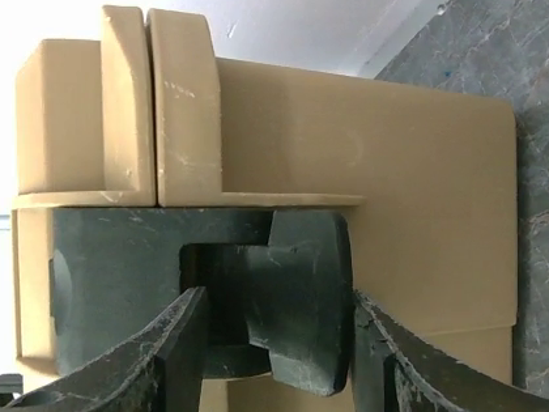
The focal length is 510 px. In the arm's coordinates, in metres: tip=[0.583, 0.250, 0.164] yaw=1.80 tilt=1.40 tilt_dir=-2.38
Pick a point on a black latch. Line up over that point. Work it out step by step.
Black latch: pixel (290, 305)
Spot straight below the gripper: (274, 301)
Offset right in the image ≈ 0.010 m
Offset up in the image ≈ 0.000 m
Image right, in the arm's axes = (cos(yaw), sin(yaw)) = (cos(1.80), sin(1.80)) = (-0.227, 0.974)
Image up, in the arm's axes = (-sin(yaw), cos(yaw)) = (-0.974, -0.227)
Move = offset right * image right + offset up * image up = 0.010 * (-0.227, 0.974) + 0.000 * (-0.974, -0.227) = (-0.002, 0.010) m
Goal = tip + move = (0.583, 0.250) + (-0.002, 0.010) = (0.581, 0.260) m
Distance to move = sqrt((-0.002)^2 + 0.010^2) = 0.010 m
Already lined up (within 0.02 m)? 0.010 < 0.02, so yes
